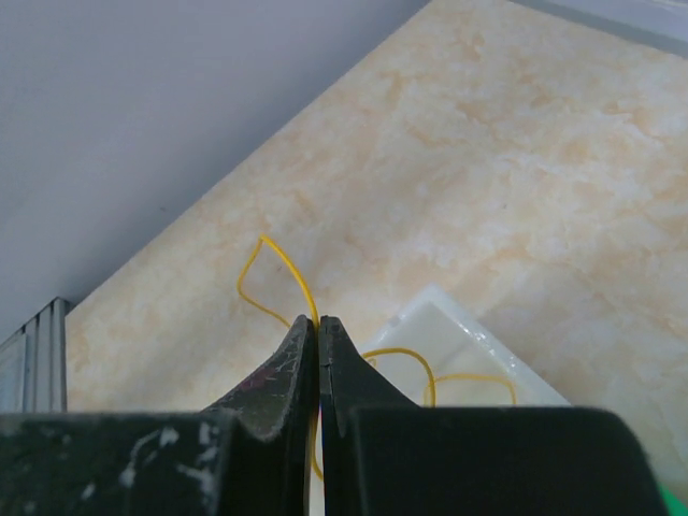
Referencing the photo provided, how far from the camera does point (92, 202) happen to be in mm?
624

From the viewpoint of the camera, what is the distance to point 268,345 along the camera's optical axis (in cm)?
44.2

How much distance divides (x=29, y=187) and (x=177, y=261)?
211 mm

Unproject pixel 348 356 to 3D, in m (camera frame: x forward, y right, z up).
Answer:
(0.107, 0.001, -0.023)

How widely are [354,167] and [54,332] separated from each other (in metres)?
0.485

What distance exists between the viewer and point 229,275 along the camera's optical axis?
0.523 metres

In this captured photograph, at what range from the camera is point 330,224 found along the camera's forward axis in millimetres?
486

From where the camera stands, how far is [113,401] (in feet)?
1.673

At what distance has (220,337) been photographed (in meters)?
0.480

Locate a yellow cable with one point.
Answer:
(240,282)

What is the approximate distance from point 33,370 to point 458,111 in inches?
24.97

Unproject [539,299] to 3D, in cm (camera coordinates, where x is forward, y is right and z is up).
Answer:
(34.1, 14.2, -3.0)

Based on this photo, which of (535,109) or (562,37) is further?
(562,37)

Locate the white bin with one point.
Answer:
[481, 349]

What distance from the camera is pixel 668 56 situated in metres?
0.393

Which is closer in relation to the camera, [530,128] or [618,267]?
[618,267]

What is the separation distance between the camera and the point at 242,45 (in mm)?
584

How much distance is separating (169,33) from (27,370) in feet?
1.593

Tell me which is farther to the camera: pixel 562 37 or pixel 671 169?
pixel 562 37
